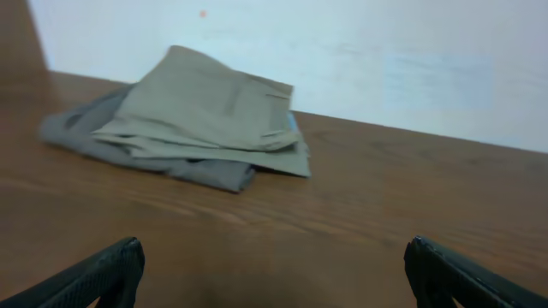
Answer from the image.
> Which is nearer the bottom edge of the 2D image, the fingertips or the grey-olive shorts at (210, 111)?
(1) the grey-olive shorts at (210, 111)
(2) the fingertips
(2) the fingertips
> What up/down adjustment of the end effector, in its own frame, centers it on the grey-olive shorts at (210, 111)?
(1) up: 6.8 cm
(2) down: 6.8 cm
(2) down: 6.8 cm
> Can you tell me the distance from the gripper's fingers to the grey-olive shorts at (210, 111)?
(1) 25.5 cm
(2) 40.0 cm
(2) 40.0 cm
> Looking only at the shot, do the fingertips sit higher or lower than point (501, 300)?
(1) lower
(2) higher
(2) higher
